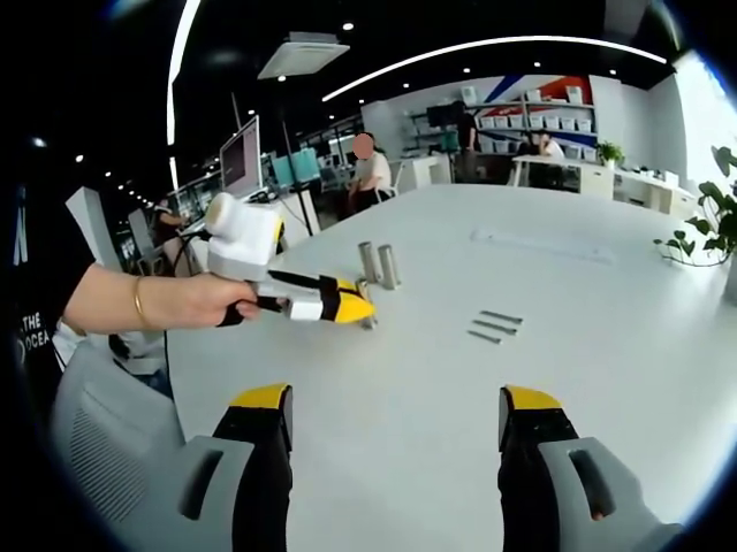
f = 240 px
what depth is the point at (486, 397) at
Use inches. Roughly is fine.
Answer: Roughly 7 in from the viewpoint.
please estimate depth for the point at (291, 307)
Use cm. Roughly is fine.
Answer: I'd say 21 cm.
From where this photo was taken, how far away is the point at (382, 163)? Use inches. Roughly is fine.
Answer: Estimated at 98 in.
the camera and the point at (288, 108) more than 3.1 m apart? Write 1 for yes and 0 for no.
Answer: 0
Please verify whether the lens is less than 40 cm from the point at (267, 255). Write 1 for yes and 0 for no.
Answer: 1
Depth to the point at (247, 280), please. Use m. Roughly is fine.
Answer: Its depth is about 0.20 m.
